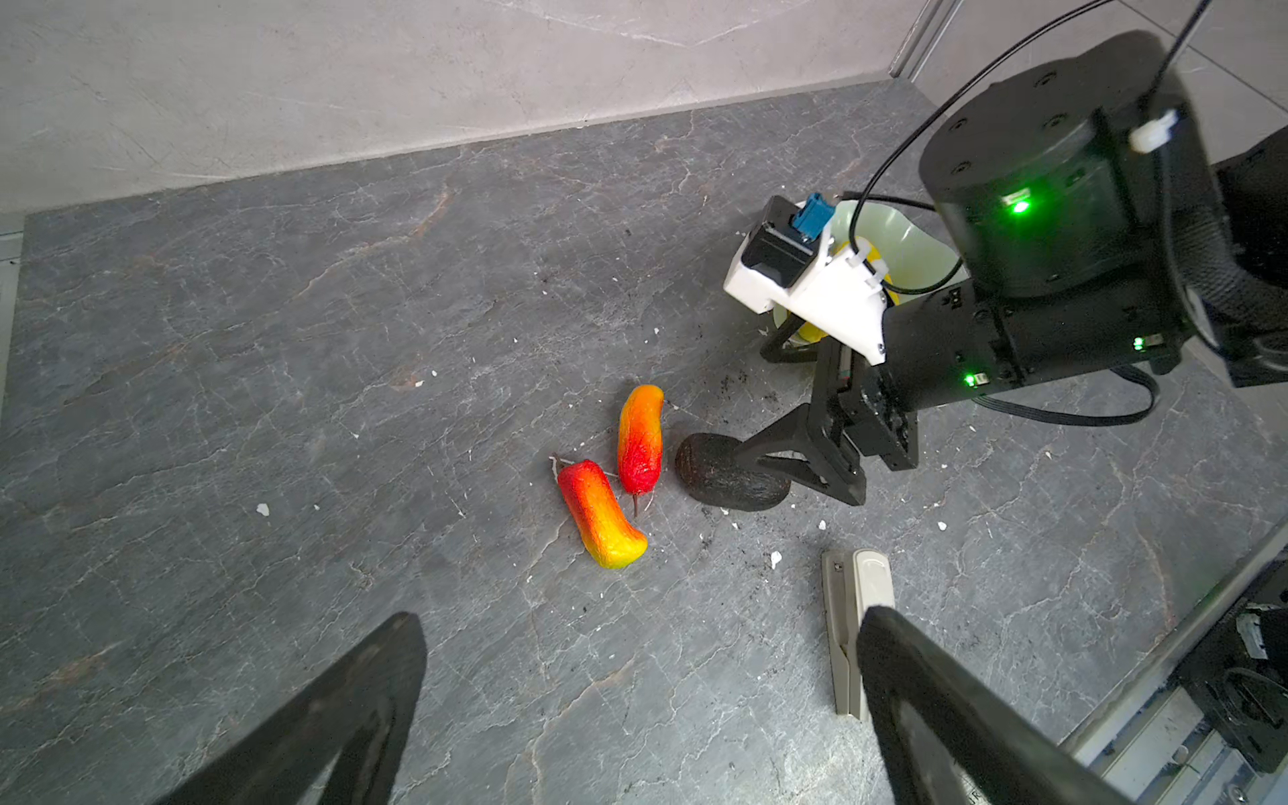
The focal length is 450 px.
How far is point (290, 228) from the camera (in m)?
0.42
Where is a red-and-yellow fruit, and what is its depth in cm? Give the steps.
Pixel: (614, 541)
Endpoints: (566, 467), (629, 563)
Size in pixels = √((629 - 566)² + (563 - 467)²) = 115 px
Physical size ≈ 7.7 cm
Distance from the camera = focal length · physical size / size in pixels = 450 · 7.7 / 115 = 30.1 cm
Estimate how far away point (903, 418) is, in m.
0.25
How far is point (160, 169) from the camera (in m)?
0.41
